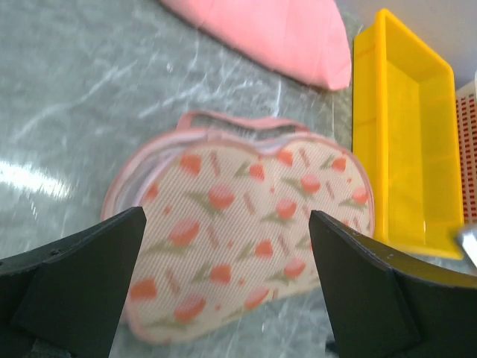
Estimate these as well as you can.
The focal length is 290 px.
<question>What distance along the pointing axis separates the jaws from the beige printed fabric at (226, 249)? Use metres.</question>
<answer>0.040</answer>
